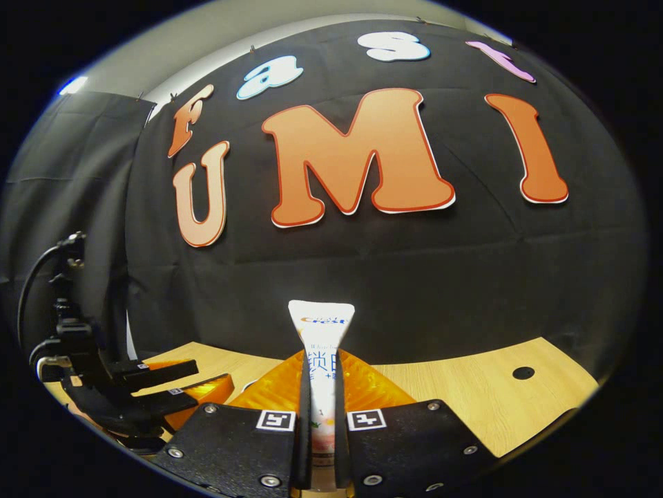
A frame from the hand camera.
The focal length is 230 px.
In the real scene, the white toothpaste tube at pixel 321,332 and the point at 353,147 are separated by 14.2 in, point to point.
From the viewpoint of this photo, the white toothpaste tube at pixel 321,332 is 5.7 in away.
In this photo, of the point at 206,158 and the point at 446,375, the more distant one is the point at 206,158.
